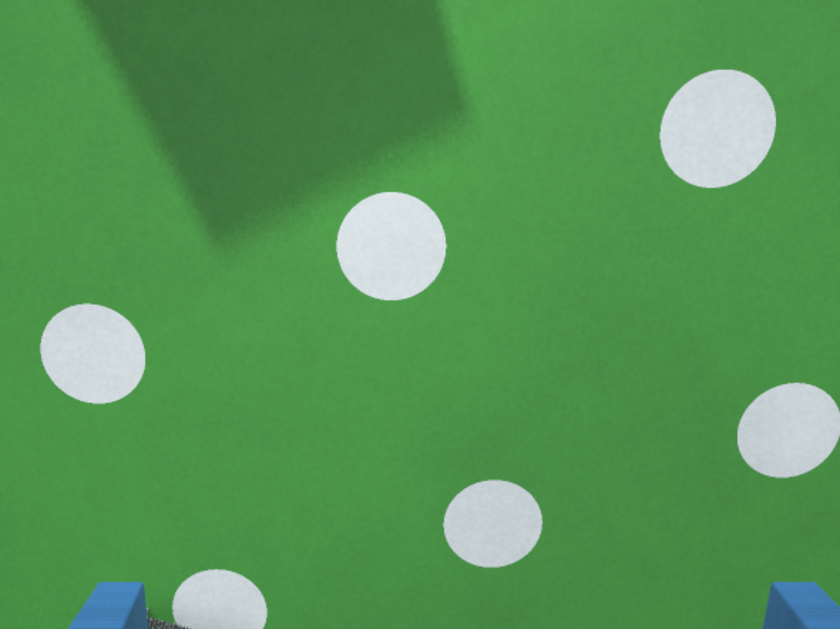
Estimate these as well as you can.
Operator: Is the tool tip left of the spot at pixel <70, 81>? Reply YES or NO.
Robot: NO
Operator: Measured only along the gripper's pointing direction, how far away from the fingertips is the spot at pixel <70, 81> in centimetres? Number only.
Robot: 3.2
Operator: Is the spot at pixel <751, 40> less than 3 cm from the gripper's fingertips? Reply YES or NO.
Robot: NO
